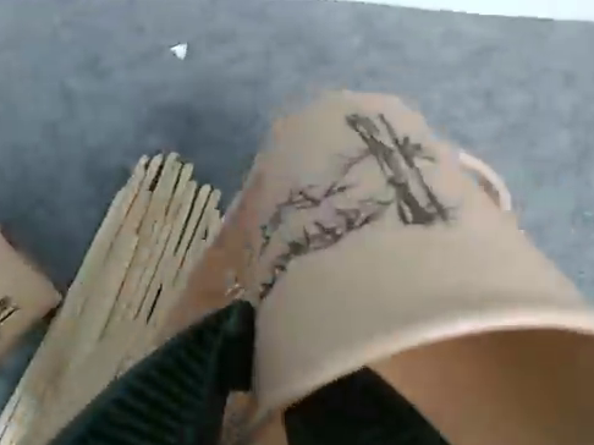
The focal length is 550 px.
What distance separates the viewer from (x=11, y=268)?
0.887 feet

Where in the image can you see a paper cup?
(418, 272)

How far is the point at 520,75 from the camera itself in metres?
0.35

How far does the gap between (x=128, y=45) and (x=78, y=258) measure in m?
0.15

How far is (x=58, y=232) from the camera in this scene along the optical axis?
32.7cm

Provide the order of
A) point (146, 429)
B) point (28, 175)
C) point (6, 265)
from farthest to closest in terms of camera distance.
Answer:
point (28, 175), point (6, 265), point (146, 429)

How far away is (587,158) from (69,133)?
319 millimetres

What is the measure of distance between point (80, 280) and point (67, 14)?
0.19m

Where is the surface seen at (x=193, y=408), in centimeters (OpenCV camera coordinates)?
(-1.7, 3.1, 9.4)

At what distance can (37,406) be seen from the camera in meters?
0.29

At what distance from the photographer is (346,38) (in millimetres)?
364

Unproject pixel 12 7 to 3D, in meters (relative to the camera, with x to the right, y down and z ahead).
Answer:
(-0.196, -0.148, 0.378)

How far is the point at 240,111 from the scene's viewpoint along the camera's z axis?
0.35 m

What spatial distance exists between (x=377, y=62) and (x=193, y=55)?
121 millimetres

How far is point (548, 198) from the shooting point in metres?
0.33

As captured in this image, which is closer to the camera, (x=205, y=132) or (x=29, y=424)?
(x=29, y=424)

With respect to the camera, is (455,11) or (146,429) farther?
(455,11)

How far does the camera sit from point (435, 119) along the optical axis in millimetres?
343
